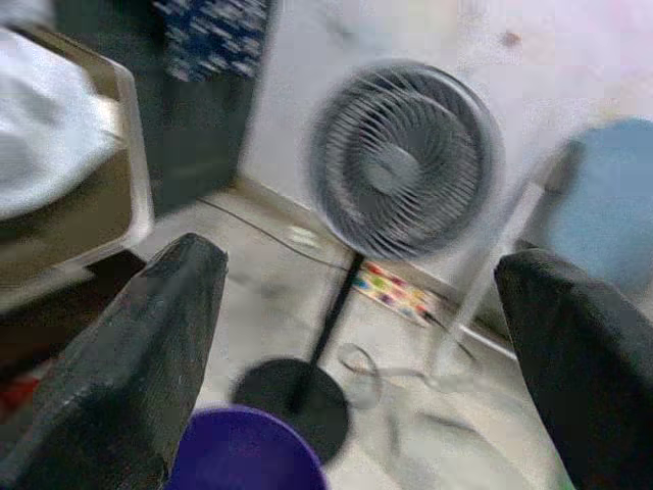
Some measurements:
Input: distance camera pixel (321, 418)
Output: 37.8 inches
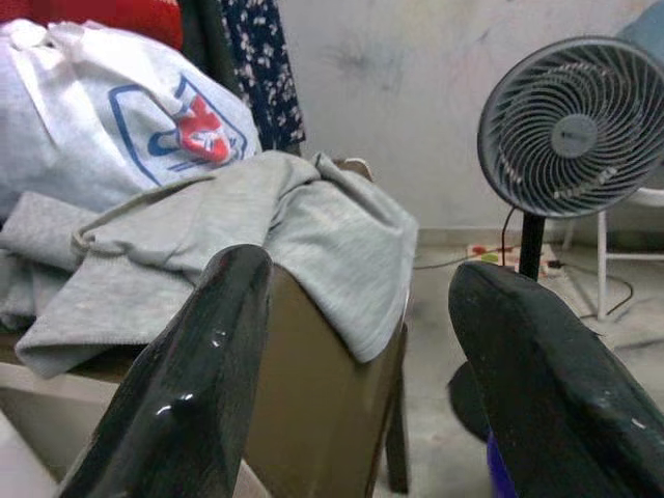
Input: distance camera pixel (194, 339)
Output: 2.5 inches
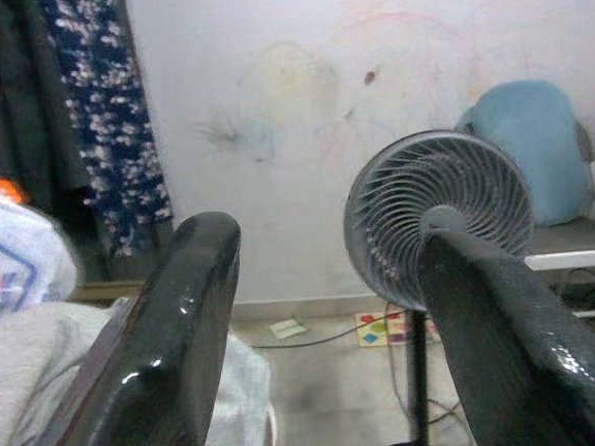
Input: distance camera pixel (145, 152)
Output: 46.8 inches
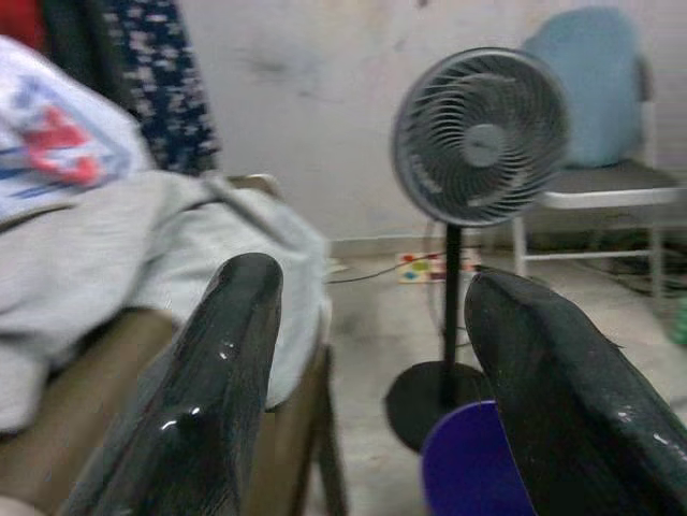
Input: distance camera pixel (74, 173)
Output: 13.9 inches
